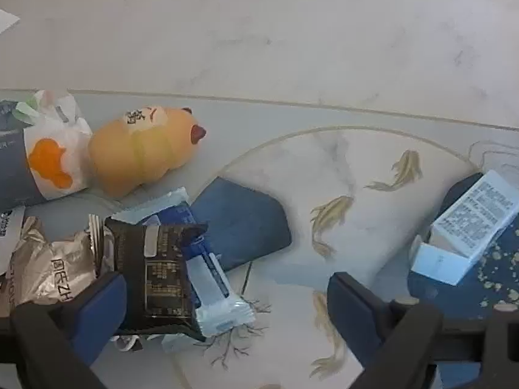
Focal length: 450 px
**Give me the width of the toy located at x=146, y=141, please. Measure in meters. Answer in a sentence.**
Side to side, the width of the toy located at x=146, y=141 is about 0.047 meters.

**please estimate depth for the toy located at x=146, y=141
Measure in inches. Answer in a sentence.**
In camera coordinates, the toy located at x=146, y=141 has a depth of 11.2 inches.

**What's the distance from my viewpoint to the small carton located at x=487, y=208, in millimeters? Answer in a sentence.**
Along the camera's viewing axis, the small carton located at x=487, y=208 is 241 millimeters out.

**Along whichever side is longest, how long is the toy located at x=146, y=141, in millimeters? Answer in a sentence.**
Judging from the image, the toy located at x=146, y=141 is about 75 millimeters long.

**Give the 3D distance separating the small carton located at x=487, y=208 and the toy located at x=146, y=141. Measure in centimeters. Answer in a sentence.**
A string stretched from the small carton located at x=487, y=208 to the toy located at x=146, y=141 would measure 21.7 centimeters.

